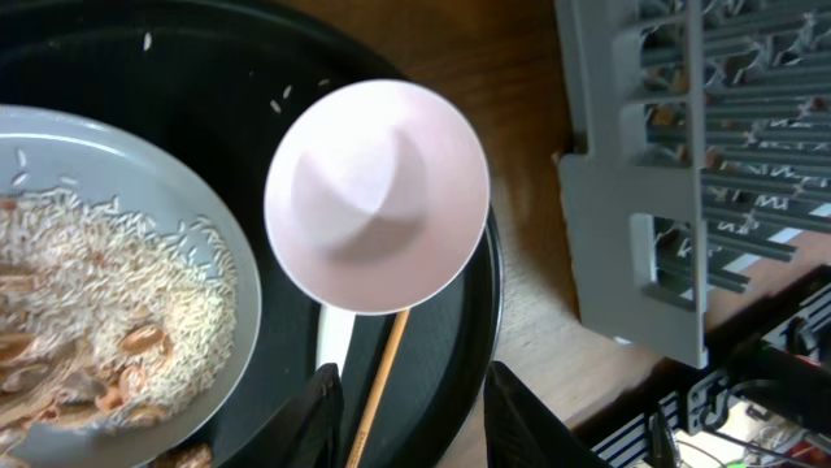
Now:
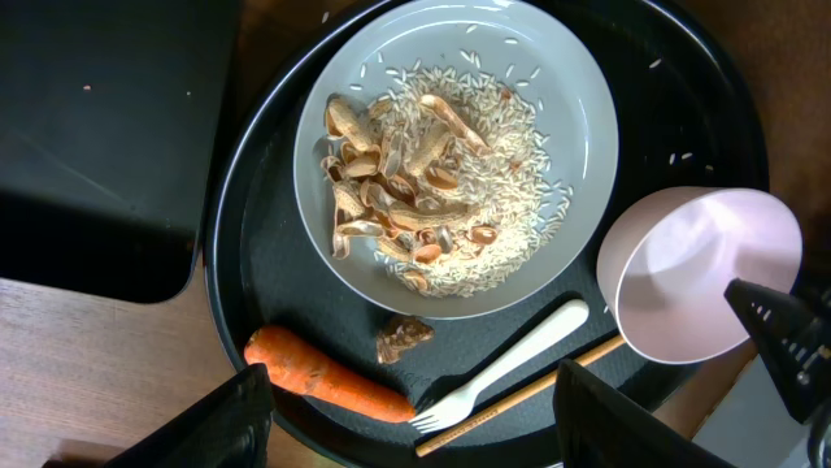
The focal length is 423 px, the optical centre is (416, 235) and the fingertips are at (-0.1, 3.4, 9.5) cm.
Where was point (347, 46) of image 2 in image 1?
out of view
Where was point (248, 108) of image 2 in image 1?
out of view
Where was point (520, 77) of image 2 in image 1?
[13, 174]
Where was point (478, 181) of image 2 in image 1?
[68, 307]
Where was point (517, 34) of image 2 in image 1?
out of view
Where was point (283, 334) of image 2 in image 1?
out of view
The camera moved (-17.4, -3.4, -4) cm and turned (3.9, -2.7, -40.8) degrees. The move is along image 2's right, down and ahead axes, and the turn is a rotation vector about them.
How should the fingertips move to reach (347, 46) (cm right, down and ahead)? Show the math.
In image 1: out of view, so can't triangulate
Estimated depth ≈ 21.0 cm
Right of the camera = (x − centre x) × depth ÷ focal length = (347 − 416) × 21.0 ÷ 423 = -3.4 cm
Down from the camera = (y − centre y) × depth ÷ focal length = (46 − 235) × 21.0 ÷ 423 = -9.4 cm
From the fingertips = (right, down, depth) − fingertips = (-3.4, -9.4, 21.0) − (-0.1, 3.4, 9.5) = (-3.3, -12.8, 11.5) cm
Would the fingertips close on that exact spot? no
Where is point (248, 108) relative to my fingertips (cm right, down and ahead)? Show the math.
In image 1: out of view, so can't triangulate
Estimated depth ≈ 21.4 cm
Right of the camera = (x − centre x) × depth ÷ focal length = (248 − 416) × 21.4 ÷ 423 = -8.5 cm
Down from the camera = (y − centre y) × depth ÷ focal length = (108 − 235) × 21.4 ÷ 423 = -6.4 cm
From the fingertips = (right, down, depth) − fingertips = (-8.5, -6.4, 21.4) − (-0.1, 3.4, 9.5) = (-8.4, -9.8, 11.9) cm
Would the fingertips close on that exact spot? no
